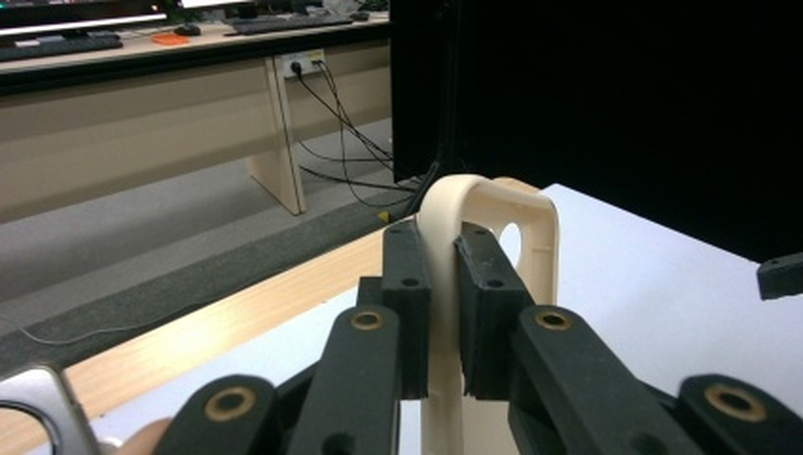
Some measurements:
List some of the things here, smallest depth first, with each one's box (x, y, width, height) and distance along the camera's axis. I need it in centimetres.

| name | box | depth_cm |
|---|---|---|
| computer monitor | [443, 0, 360, 262] | 89.7 |
| black computer keyboard | [0, 36, 123, 27] | 129.9 |
| orange mouse pad | [152, 32, 37, 14] | 136.0 |
| black computer mouse | [174, 23, 27, 13] | 145.0 |
| white power strip | [282, 49, 44, 29] | 151.6 |
| black computer keyboard | [231, 15, 121, 21] | 157.1 |

